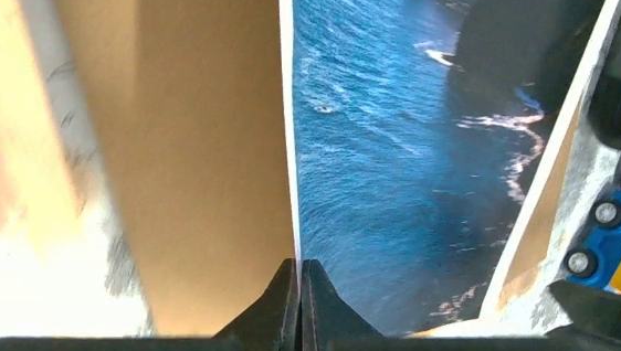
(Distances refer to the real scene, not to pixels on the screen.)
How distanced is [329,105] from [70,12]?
0.10m

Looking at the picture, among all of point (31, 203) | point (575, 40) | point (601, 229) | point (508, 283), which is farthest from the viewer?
point (601, 229)

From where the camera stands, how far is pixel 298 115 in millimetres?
193

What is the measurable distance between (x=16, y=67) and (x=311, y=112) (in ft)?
0.34

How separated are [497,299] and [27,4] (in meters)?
0.36

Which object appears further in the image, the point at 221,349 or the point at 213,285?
the point at 213,285

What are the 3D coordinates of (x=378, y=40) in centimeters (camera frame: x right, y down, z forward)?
(2.8, -5.6, 20.2)

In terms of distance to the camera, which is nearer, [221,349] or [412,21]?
[221,349]

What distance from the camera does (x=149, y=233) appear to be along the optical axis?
0.17 metres

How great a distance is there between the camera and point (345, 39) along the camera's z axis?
19.2 cm

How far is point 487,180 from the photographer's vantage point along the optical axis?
28.6 centimetres

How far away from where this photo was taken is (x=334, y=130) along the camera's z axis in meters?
0.20

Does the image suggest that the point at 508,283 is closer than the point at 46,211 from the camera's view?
No

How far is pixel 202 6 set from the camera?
15.6 centimetres

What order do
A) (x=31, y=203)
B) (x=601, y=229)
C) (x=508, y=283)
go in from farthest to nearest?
(x=601, y=229) → (x=508, y=283) → (x=31, y=203)

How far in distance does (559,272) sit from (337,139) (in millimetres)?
322

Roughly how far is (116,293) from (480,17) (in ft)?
0.67

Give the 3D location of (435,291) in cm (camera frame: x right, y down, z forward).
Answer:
(8.0, 7.4, 29.9)

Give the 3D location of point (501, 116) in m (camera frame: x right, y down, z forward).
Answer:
(0.108, -0.033, 0.270)

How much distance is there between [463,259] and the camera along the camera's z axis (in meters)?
0.30

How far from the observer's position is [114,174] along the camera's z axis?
0.518 ft

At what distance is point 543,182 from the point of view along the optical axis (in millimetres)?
333

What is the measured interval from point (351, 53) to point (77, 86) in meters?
0.10
